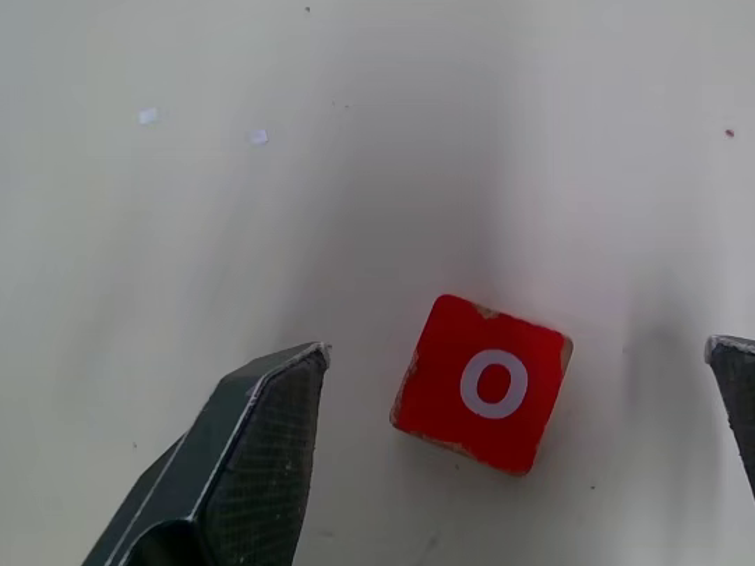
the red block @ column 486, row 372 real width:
30 millimeters
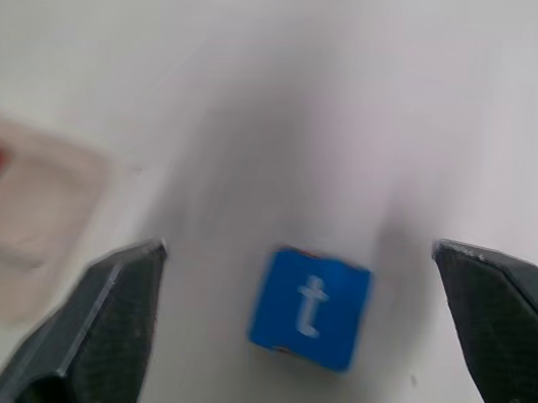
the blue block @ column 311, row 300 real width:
29 millimeters
